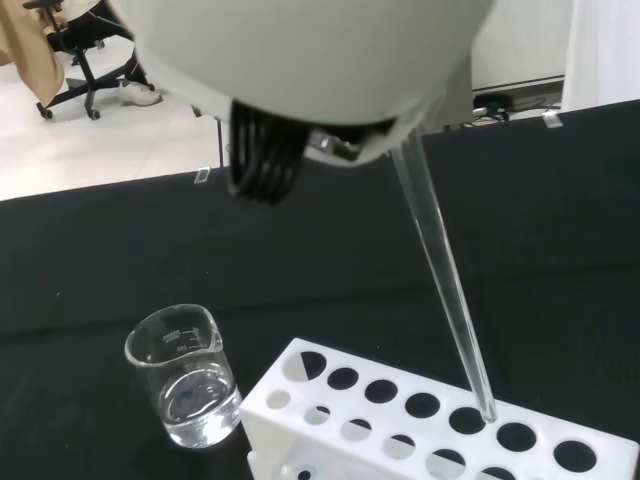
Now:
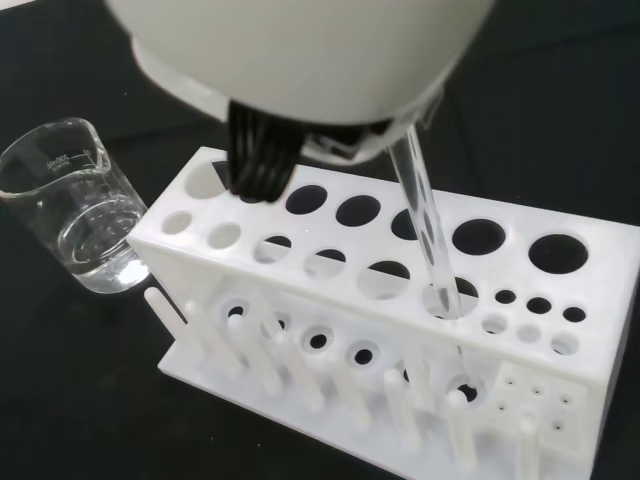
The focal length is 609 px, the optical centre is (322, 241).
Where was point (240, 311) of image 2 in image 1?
[308, 475]
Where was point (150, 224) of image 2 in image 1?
[257, 398]
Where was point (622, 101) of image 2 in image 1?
[619, 326]
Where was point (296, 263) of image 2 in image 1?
[375, 443]
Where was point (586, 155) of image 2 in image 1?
[592, 369]
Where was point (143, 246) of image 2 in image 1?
[251, 416]
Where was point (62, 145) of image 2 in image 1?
[180, 323]
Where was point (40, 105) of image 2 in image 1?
[133, 274]
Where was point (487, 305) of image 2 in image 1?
out of view
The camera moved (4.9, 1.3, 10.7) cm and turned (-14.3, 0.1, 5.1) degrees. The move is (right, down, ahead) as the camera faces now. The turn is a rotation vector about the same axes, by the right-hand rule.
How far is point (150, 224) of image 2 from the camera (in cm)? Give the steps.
Match in image 1: (257, 398)
Lens distortion: small
Without the rotation = (257, 398) rotated by (14.3, -0.1, -5.1) degrees = (265, 248)
Disparity in x = 265 - 150 = 115 px
Pixels from centre = 265 - 322 = -57 px
Depth = (focal length · move right - pixels from centre · move ahead) / disparity = (609 · 4.9 - (-57) · 10.7) / 115 = (2984.1 - (-609.9)) / 115 = 3594 / 115 = 31.3 cm
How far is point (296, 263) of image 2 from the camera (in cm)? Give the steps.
Match in image 1: (375, 443)
Lens distortion: small
Without the rotation = (375, 443) rotated by (14.3, -0.1, -5.1) degrees = (382, 279)
Disparity in x = 382 - 296 = 86 px
Pixels from centre = 382 - 322 = 60 px
Depth = (focal length · move right - pixels from centre · move ahead) / disparity = (609 · 4.9 - 60 · 10.7) / 86 = (2984.1 - 642) / 86 = 2342.1 / 86 = 27.2 cm
